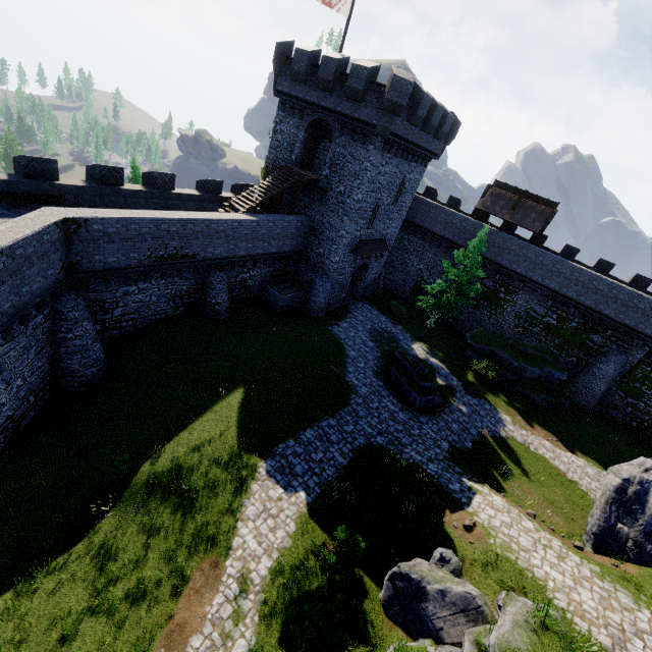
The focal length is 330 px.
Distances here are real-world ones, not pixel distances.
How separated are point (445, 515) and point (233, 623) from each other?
856cm

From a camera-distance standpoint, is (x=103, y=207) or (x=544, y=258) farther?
(x=544, y=258)

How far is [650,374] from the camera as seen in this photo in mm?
27000

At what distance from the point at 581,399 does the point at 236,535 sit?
101ft

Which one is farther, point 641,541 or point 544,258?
point 544,258

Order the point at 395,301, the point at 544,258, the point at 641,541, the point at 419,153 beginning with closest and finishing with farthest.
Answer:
the point at 641,541 < the point at 419,153 < the point at 544,258 < the point at 395,301

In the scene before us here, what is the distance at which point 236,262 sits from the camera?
2250 centimetres

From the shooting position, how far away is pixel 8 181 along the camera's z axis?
14.6m

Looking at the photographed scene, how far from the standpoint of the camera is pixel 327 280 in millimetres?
26922

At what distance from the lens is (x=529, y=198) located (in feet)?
99.6

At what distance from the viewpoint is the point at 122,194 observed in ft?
60.1

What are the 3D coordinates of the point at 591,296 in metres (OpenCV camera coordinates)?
(22.54, -2.47, 27.69)

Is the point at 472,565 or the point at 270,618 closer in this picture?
the point at 270,618

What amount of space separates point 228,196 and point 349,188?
348 inches

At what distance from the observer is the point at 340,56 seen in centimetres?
2128

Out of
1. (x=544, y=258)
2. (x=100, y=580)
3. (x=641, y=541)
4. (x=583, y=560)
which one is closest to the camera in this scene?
(x=100, y=580)

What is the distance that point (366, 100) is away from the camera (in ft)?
68.8

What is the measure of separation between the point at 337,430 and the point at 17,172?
20.0 metres

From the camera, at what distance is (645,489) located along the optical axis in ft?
43.3

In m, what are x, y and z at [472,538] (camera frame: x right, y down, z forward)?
(5.56, 8.07, 12.39)

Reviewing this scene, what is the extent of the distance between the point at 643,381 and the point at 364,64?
32805 mm

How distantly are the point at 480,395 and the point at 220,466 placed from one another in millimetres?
19718

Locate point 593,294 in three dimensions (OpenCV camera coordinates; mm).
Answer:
(22610, -2627, 27562)
